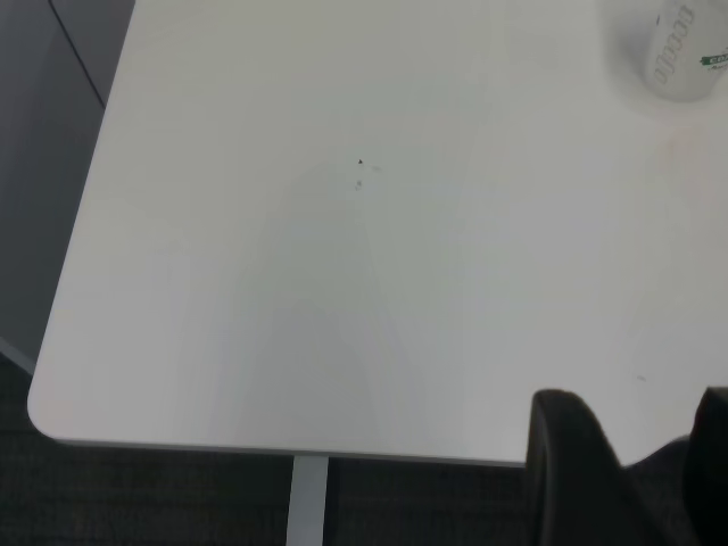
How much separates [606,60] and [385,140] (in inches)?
8.15

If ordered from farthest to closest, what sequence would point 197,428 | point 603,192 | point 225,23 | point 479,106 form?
point 225,23
point 479,106
point 603,192
point 197,428

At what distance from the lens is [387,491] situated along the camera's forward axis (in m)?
1.31

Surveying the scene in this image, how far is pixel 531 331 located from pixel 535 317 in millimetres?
11

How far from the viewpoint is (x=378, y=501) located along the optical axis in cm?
130.7

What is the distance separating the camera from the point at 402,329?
50.3 cm

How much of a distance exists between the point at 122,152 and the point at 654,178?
0.43 metres

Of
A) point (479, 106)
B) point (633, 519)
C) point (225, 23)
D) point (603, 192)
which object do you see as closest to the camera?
point (633, 519)

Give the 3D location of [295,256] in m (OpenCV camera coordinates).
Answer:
(-0.058, -0.019, 0.530)

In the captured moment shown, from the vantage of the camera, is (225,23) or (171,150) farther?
(225,23)

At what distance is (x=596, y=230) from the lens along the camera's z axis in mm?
534

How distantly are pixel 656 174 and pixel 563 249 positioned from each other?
10.4 cm

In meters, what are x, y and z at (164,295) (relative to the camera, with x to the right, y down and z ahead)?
(-0.154, 0.010, 0.519)

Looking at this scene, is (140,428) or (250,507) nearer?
(140,428)

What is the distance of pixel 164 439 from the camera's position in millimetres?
473

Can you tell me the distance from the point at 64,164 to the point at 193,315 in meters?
0.60

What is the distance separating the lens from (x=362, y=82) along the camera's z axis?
0.60 m

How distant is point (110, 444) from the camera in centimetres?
47.8

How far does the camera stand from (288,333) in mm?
503

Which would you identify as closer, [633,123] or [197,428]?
[197,428]

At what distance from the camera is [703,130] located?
1.877ft

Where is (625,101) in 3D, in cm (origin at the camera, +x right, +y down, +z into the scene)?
(21.1, -15.0, 58.6)

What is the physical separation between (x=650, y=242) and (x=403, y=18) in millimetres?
294
